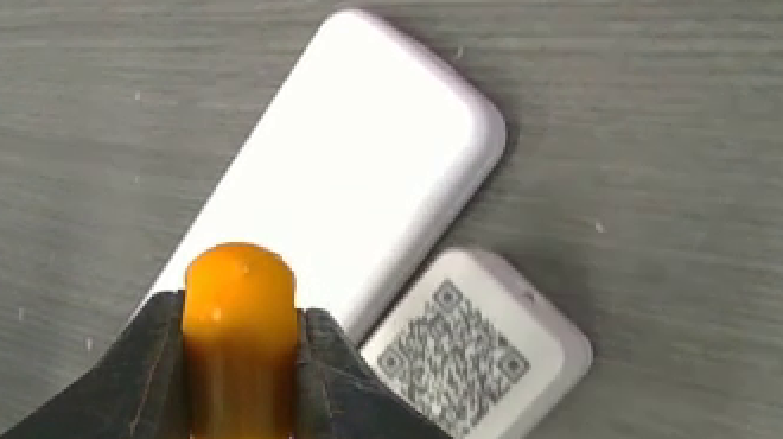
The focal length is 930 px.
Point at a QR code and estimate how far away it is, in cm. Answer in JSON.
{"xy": [452, 366], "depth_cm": 19.2}
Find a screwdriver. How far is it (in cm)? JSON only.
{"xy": [240, 285], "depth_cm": 11.9}
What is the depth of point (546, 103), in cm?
20.5
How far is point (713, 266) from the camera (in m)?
0.182
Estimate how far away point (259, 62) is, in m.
0.256
